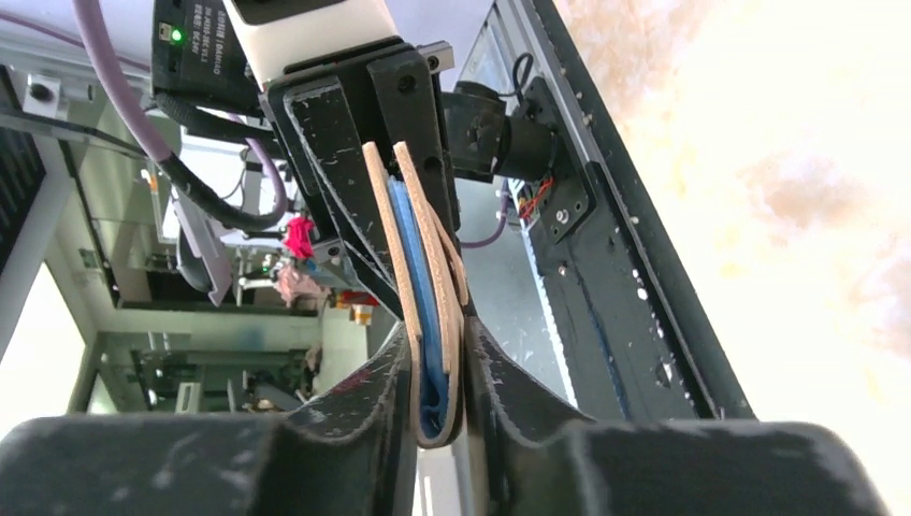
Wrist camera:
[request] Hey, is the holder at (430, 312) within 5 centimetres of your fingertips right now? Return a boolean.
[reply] true
